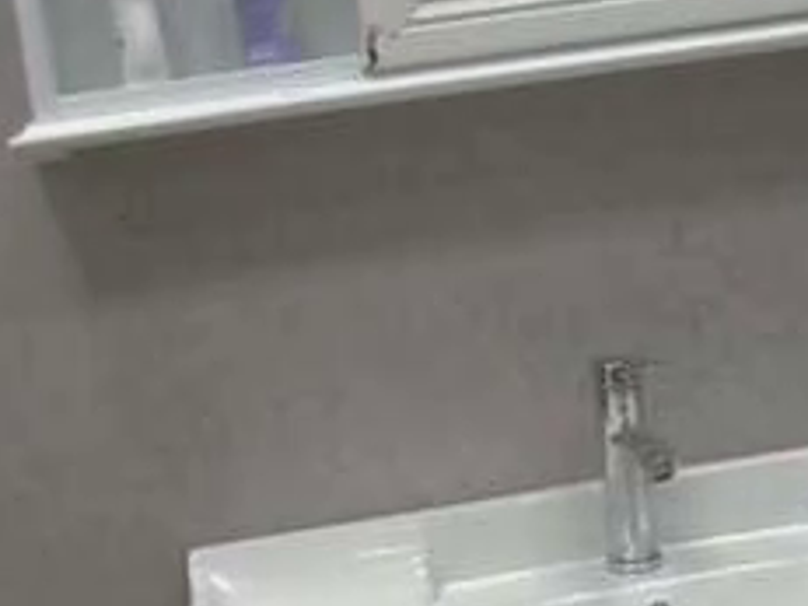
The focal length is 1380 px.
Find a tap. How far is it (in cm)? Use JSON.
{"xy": [638, 460], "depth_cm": 117.3}
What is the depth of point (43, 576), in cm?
124.6
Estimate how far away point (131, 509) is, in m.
1.247
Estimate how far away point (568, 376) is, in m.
1.274
